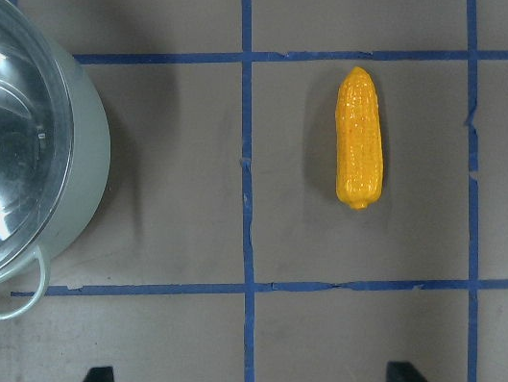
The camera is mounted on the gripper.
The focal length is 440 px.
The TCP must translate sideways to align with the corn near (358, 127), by 126 millimetres right.
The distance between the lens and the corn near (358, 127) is 427 millimetres.
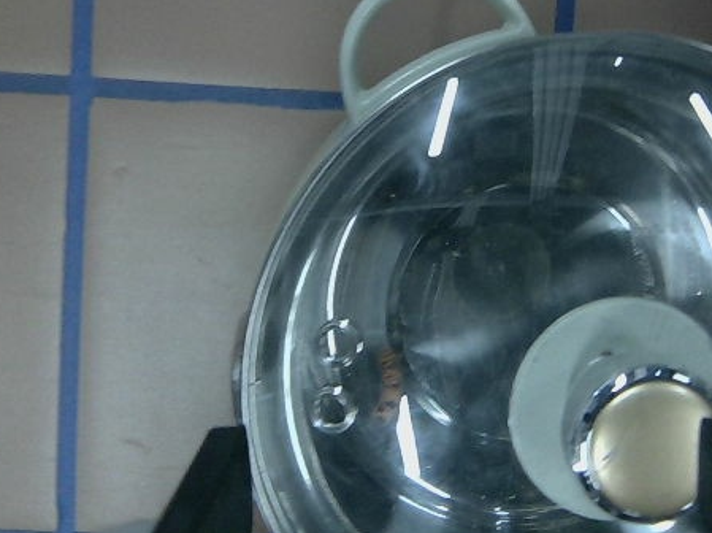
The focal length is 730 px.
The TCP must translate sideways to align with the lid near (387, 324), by 23 millimetres left.
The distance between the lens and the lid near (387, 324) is 327 millimetres.
